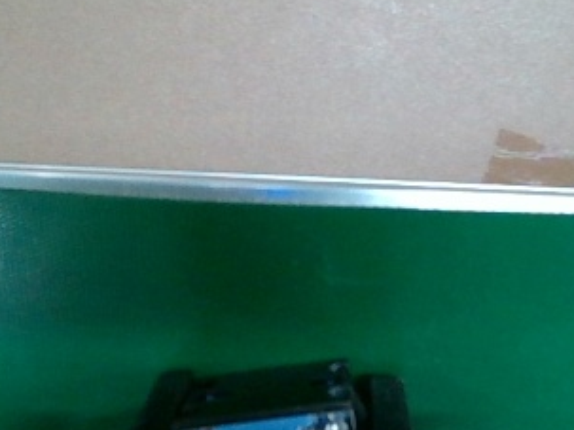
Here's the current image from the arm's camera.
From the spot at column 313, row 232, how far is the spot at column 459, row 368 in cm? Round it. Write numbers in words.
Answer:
four centimetres
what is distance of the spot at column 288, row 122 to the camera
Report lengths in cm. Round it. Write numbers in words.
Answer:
twenty-two centimetres
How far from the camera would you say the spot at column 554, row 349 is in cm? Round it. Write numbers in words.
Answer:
fifteen centimetres
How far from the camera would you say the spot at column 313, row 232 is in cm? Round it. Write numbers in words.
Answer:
fifteen centimetres
